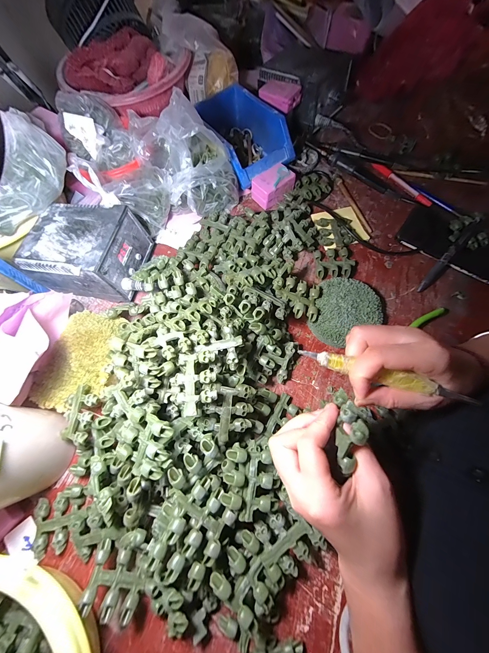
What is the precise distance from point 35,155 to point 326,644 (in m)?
0.67

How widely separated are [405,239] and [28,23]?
124.7 cm

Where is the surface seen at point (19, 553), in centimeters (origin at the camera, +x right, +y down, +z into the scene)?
(-25.4, 25.6, 27.0)

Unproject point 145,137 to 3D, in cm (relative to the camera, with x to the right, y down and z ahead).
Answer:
(-15.7, -30.0, 38.3)

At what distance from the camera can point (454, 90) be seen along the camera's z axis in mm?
407

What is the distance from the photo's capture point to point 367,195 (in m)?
0.44

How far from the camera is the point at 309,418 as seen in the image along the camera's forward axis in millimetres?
227

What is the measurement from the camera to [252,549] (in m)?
0.24

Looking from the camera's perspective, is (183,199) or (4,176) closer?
(4,176)

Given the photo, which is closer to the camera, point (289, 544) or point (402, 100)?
point (289, 544)

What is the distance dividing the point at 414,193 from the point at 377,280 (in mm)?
196

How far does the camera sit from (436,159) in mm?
456

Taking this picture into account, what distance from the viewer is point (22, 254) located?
32.7 cm

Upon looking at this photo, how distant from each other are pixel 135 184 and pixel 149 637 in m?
0.56

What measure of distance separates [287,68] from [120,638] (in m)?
0.84

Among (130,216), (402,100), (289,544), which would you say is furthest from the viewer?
(402,100)

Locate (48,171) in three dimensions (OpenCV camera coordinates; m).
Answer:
(-0.278, -0.220, 0.341)

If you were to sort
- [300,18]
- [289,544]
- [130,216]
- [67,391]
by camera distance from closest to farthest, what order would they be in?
[289,544] → [67,391] → [130,216] → [300,18]

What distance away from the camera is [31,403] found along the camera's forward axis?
30.7 cm

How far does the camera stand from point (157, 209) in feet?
1.31

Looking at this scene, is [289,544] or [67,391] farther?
[67,391]

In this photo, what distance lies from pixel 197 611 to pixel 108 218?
1.522 feet

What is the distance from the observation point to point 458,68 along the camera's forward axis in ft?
1.31
